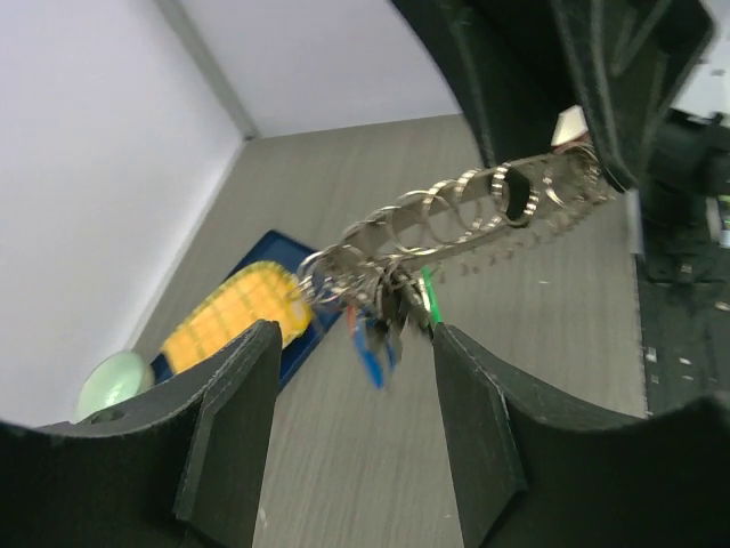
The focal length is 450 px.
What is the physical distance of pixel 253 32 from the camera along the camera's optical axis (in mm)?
804

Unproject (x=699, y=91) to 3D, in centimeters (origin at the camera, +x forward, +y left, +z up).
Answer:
(41.3, -31.1, 17.2)

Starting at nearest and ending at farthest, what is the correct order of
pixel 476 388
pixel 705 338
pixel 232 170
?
pixel 476 388 → pixel 705 338 → pixel 232 170

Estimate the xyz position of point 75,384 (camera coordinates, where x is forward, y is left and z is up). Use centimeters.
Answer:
(66.1, 43.3, -16.1)

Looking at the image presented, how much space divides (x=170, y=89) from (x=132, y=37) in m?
0.098

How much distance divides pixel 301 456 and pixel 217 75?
0.748 meters

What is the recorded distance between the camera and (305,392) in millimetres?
562

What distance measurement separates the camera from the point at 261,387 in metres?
0.120

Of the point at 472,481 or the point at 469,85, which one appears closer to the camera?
the point at 472,481

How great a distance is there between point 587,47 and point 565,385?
0.397 meters

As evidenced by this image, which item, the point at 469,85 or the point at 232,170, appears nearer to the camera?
the point at 469,85

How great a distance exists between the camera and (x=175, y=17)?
31.47 inches

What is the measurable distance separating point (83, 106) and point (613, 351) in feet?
2.590

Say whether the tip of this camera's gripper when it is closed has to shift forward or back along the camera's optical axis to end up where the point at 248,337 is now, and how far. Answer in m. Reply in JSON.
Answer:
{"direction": "back", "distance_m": 0.025}

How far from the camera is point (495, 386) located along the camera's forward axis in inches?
3.52

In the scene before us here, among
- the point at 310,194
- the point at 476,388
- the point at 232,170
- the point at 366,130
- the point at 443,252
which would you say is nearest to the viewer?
the point at 476,388

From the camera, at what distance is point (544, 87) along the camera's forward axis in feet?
0.670

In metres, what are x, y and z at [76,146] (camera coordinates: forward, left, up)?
(0.660, 0.431, 0.193)

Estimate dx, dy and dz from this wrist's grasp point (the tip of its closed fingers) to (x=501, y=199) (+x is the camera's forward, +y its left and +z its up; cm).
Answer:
(0.6, -5.0, 4.5)

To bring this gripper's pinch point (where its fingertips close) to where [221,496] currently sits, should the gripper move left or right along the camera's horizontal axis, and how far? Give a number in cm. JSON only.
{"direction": "left", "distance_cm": 2.5}

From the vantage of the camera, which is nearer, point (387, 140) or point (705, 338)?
point (705, 338)

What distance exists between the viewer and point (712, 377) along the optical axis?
423mm

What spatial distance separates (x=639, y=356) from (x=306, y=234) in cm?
49.1

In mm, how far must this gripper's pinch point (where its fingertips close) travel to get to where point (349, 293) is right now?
40

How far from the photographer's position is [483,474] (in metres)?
0.091

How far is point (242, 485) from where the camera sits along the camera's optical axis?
0.335ft

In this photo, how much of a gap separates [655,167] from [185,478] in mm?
520
